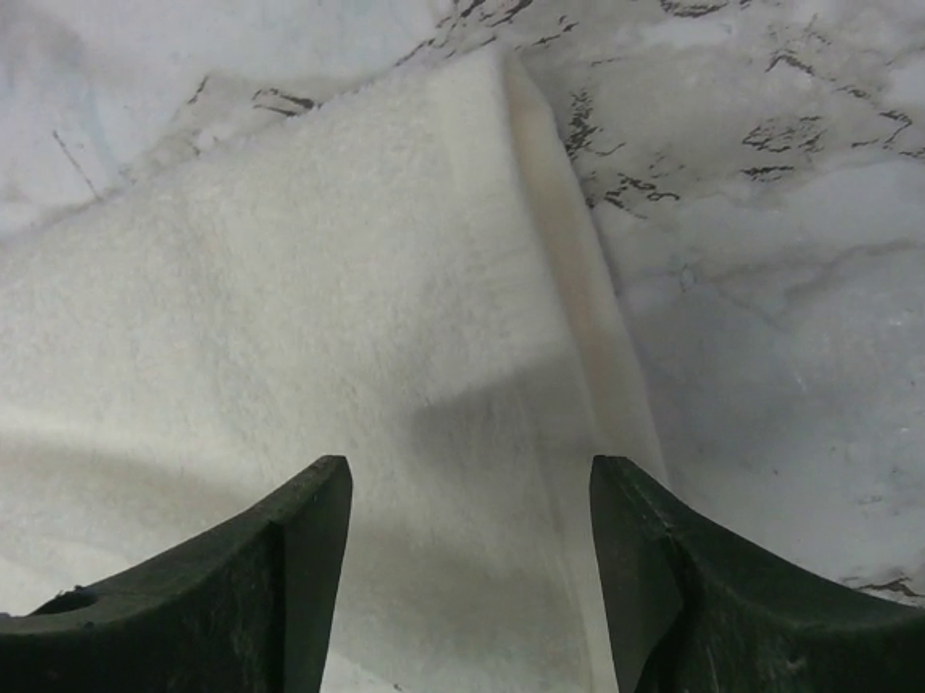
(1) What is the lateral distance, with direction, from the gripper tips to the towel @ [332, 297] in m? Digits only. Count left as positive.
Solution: 0.031
